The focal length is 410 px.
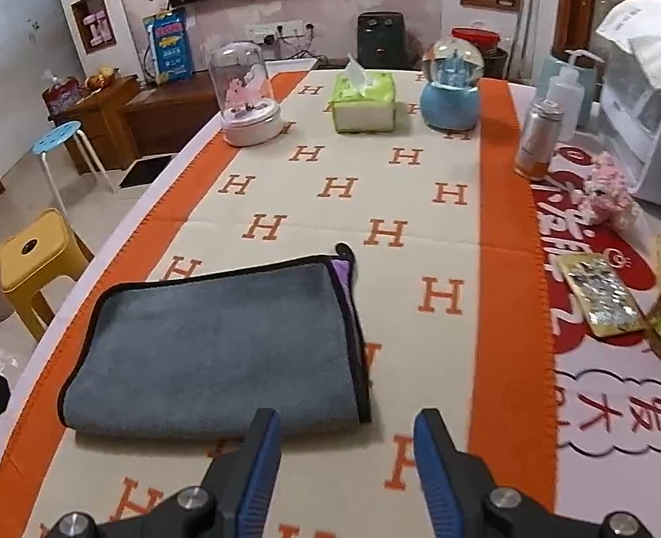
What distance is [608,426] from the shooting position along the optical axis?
0.285 meters

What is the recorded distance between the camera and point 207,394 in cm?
33.5

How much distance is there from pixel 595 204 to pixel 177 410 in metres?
0.528

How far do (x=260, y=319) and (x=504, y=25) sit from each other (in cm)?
193.2

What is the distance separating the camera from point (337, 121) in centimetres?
64.1

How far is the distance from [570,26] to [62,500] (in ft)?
5.834

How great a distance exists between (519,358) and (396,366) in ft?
0.383

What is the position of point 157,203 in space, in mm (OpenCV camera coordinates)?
(-262, -104, 582)

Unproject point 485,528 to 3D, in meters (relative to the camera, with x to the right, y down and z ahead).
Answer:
(0.032, 0.054, 0.069)

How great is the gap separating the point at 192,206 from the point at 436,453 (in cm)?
53.4

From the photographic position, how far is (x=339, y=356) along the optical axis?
34.6 cm

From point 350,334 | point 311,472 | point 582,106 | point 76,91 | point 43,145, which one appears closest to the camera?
point 311,472

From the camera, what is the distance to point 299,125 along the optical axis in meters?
0.697

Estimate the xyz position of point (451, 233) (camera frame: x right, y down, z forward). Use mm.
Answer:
(140, -43, 467)

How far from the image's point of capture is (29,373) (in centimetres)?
38.9

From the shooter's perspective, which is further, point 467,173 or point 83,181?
point 83,181

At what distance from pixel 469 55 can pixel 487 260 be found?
0.345 m

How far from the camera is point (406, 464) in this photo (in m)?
0.293

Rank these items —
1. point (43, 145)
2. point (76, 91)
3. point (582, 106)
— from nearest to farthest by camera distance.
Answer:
point (582, 106) → point (43, 145) → point (76, 91)

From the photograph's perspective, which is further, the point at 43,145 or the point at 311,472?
the point at 43,145

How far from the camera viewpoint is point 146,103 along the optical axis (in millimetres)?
2064

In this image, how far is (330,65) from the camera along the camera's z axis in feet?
6.529
